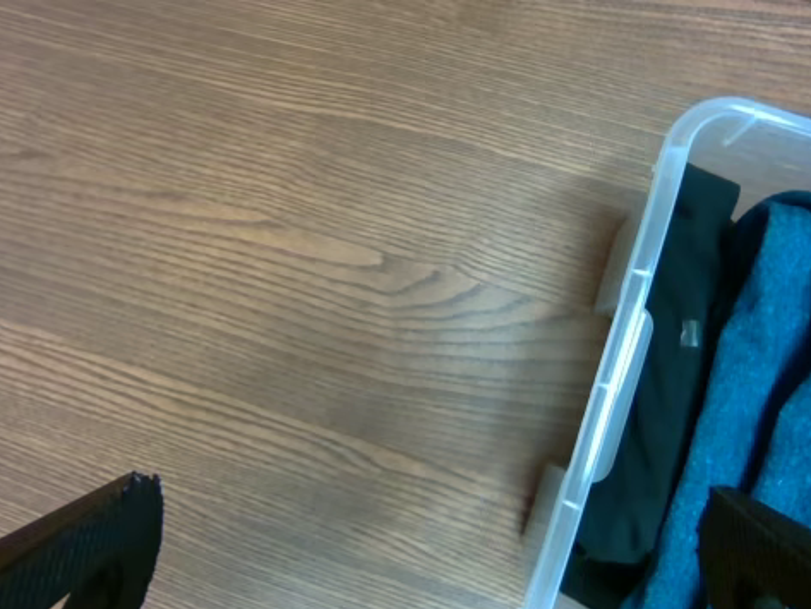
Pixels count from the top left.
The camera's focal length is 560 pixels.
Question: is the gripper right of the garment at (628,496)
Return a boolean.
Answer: False

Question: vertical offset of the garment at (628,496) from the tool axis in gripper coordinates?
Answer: 11.5cm down.

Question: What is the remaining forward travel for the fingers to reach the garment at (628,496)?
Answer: 12.0cm.

